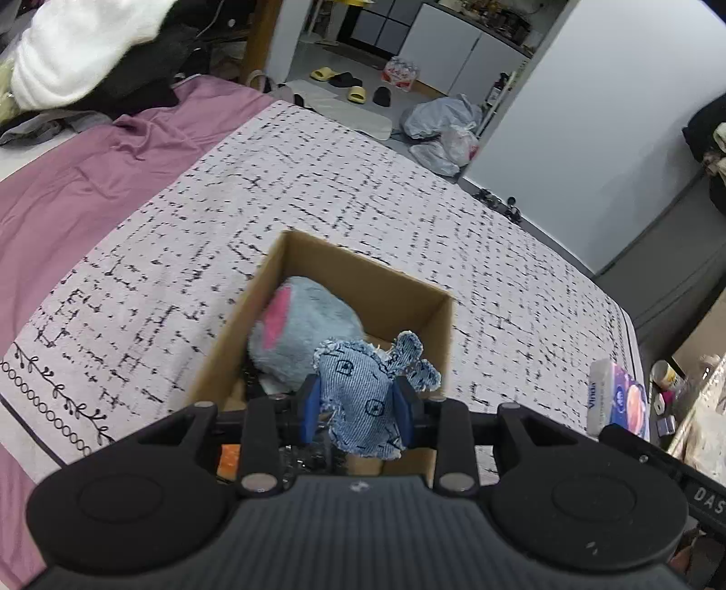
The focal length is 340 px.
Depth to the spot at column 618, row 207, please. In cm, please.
Approximately 121.4 centimeters.
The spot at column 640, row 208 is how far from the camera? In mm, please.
Its depth is about 1150 millimeters.
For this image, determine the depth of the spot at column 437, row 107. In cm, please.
Roughly 148.3 centimeters.
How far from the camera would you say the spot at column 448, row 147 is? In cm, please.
Somewhere near 143.8 centimeters.
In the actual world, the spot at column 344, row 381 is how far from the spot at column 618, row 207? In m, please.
About 1.720 meters, straight-line.
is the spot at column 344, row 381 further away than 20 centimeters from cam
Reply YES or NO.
NO
